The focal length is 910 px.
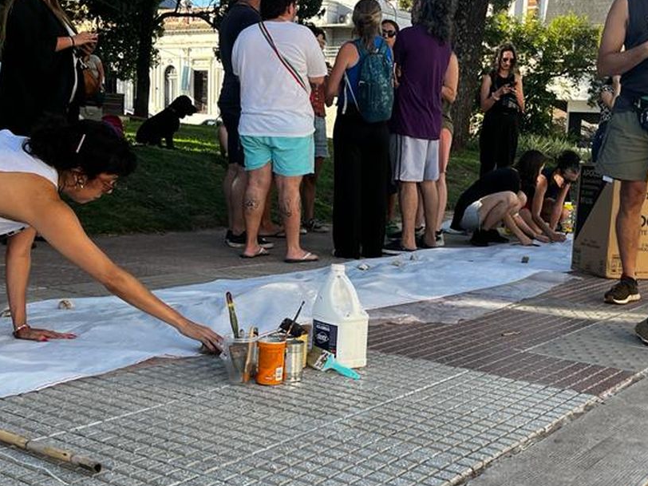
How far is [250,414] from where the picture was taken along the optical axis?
290 cm

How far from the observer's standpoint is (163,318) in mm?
3334

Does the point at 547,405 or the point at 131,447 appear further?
the point at 547,405

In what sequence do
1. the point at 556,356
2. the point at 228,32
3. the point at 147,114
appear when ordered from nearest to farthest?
the point at 556,356
the point at 228,32
the point at 147,114

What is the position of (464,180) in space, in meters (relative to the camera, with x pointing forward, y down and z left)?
(13.59, -0.92, -2.11)

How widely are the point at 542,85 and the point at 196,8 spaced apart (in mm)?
16565

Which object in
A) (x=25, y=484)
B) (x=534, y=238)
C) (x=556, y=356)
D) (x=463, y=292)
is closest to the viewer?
(x=25, y=484)

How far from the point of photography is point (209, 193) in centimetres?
907

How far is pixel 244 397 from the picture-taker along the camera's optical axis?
3.10 m

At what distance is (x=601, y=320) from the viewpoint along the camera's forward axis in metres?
4.66

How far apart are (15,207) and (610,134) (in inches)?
128

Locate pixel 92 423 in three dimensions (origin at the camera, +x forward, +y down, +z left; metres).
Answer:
(2.77, 0.55, 0.71)

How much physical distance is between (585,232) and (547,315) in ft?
5.49

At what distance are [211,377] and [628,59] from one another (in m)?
2.98

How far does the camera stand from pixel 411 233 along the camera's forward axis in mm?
7346

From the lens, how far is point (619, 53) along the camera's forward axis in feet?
16.3

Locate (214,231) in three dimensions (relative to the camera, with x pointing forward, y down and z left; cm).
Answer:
(820, -10, 98)

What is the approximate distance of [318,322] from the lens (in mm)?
3503

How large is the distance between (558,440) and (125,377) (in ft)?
5.11

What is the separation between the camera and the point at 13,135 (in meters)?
3.65

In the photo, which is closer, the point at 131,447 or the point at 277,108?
the point at 131,447

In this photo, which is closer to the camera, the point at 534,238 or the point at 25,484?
the point at 25,484

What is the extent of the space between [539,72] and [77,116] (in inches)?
1646
